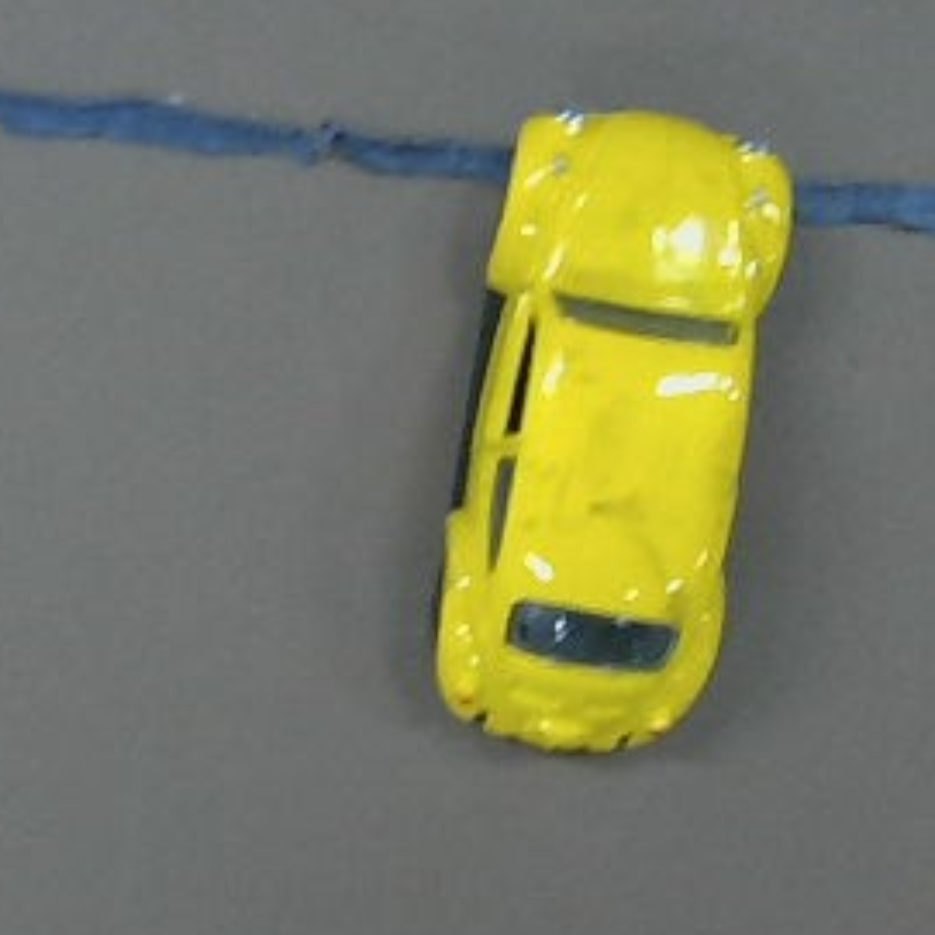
### open gripper how much for the yellow beetle toy car? Use centimetres.
4.4

